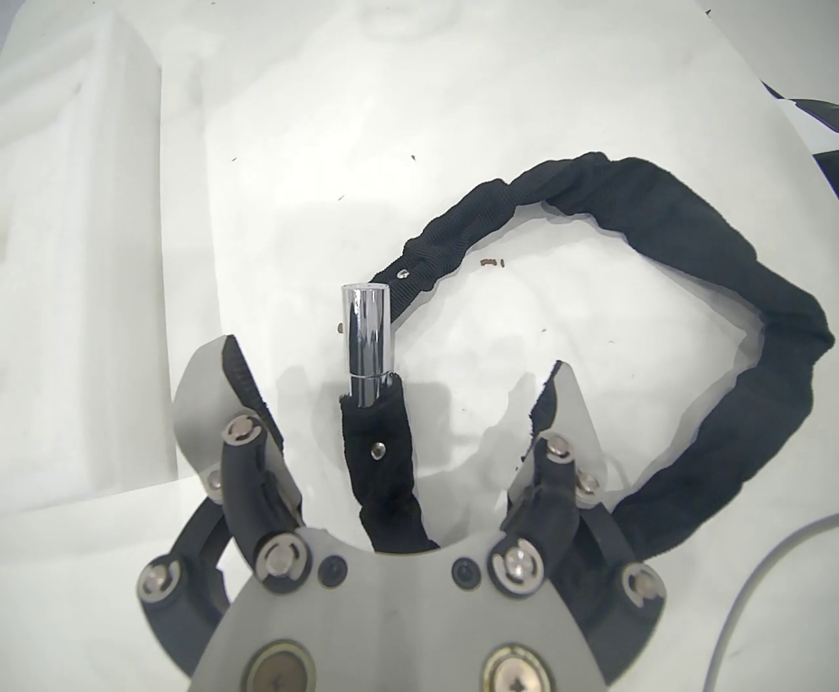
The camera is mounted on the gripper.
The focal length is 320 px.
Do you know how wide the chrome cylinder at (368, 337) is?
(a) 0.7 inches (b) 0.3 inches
a
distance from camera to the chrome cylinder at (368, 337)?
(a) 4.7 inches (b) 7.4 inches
a
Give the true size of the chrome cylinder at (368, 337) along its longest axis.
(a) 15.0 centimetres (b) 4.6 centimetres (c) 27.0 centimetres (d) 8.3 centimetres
b
